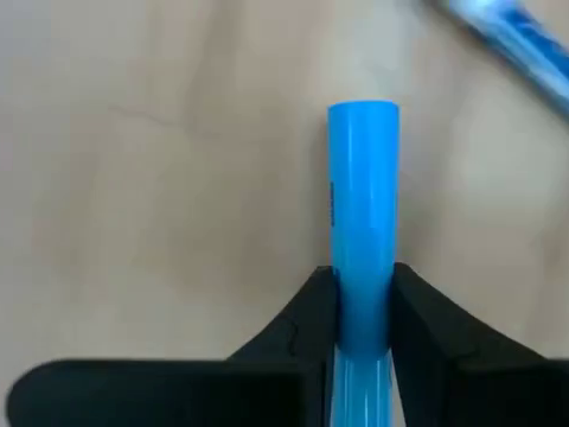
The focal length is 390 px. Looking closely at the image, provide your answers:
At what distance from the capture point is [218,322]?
102 millimetres

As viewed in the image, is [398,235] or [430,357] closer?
[430,357]

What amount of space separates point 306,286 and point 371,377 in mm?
27

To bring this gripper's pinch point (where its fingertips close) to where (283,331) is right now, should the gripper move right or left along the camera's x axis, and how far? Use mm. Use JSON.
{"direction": "left", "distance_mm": 20}

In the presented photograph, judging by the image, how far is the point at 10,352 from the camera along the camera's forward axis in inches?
4.11

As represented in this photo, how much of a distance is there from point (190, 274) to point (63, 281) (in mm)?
32

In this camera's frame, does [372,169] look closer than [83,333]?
Yes

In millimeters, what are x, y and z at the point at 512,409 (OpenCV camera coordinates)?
(26, 23, 42)

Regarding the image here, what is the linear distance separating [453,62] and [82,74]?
91 mm

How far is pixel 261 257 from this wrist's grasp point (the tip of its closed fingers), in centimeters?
2.8

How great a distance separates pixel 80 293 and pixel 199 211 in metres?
0.04

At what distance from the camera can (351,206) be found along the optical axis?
8.5cm

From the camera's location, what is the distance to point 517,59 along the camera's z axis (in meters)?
0.09

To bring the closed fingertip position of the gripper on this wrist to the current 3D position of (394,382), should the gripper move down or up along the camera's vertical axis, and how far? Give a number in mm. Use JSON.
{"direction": "down", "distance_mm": 27}

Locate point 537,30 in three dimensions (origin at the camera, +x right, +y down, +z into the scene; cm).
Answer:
(6.3, -4.6, 9.0)

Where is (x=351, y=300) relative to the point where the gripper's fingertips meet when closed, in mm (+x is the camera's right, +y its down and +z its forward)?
(-5, 1, -20)

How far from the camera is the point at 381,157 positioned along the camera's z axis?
0.08m

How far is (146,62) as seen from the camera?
0.311ft

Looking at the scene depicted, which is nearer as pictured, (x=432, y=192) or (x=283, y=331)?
(x=283, y=331)

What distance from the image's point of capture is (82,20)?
94mm

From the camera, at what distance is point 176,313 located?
102 mm

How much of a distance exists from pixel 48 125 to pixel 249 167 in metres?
0.05

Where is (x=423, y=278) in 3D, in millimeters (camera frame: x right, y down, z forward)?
(38, 17, 100)

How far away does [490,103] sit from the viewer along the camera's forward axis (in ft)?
0.31

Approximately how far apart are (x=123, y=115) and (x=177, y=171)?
0.059ft
